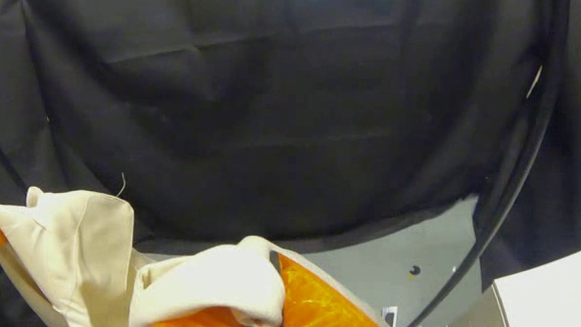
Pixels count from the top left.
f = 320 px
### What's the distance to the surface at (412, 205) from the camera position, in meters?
1.27 m.

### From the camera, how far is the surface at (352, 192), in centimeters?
112 cm.

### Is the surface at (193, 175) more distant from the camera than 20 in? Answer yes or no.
Yes.

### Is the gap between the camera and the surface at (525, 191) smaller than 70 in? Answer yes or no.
Yes.

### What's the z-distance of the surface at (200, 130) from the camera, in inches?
37 in.

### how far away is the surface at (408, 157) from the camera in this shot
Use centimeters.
106 cm.

